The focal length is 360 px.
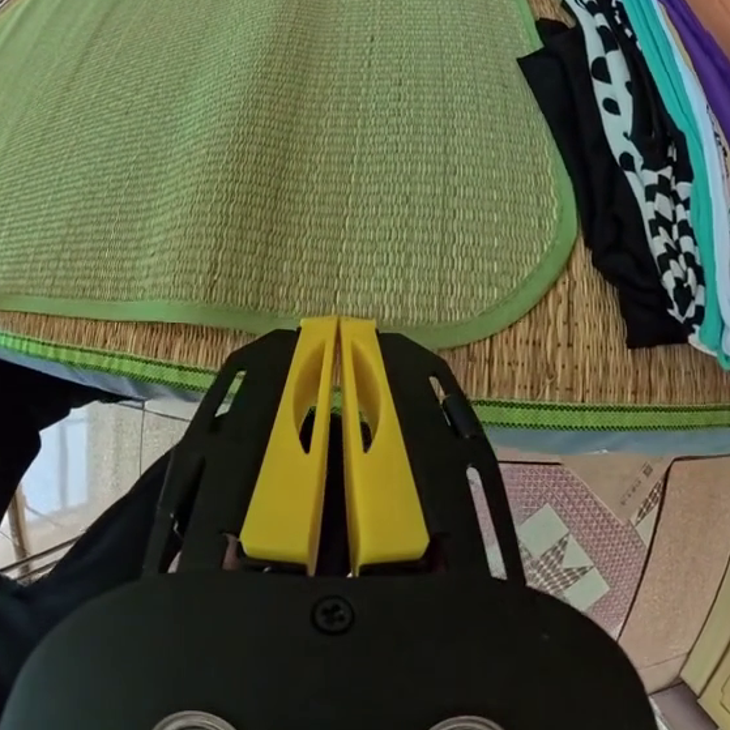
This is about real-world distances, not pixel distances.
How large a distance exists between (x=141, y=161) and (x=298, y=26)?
0.19 meters

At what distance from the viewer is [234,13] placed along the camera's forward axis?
0.821 feet

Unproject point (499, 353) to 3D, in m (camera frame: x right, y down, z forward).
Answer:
(0.083, -0.006, 0.218)

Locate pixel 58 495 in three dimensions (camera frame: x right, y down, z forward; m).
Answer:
(-1.237, 0.569, 1.117)

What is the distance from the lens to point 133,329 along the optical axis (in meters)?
0.24

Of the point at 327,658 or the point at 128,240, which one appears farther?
the point at 128,240

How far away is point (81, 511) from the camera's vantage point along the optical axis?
1.10m

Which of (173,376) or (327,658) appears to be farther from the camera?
(173,376)

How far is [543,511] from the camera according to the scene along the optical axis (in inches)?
32.30

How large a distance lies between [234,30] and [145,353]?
323 mm

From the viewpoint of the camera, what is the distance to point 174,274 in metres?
0.23

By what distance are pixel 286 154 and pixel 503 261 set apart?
17.1 cm

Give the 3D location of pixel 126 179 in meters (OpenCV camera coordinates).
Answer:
(-0.205, -0.158, 0.246)

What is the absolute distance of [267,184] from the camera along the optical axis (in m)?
0.23

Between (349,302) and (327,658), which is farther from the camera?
(349,302)

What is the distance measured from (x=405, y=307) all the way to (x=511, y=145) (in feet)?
0.48

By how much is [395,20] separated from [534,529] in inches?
39.66

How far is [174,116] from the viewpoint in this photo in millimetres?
246

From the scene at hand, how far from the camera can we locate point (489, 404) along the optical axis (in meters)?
0.22

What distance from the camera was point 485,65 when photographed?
0.23m

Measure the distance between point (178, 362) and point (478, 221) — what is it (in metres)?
0.23
